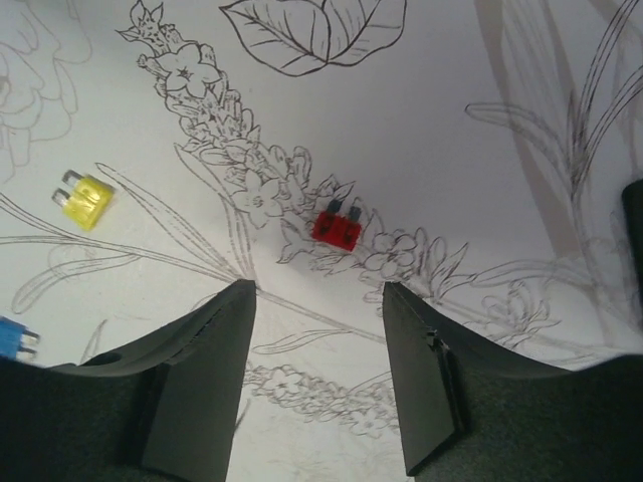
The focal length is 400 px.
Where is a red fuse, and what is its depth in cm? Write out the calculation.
Location: (336, 230)
Edge pixels: (318, 217), (360, 231)
Apparent span = sqrt((360 - 318)^2 + (231 - 217)^2) = 44 px
Real span ≈ 1.8 cm
Depth = focal length * real span / apparent span = 400 * 1.8 / 44 = 16.4 cm
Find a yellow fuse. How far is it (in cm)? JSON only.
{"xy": [90, 196], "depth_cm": 15.7}
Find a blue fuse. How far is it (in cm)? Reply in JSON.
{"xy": [16, 338], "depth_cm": 17.9}
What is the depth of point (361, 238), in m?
0.170
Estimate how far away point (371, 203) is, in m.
0.164
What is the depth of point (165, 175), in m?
0.157
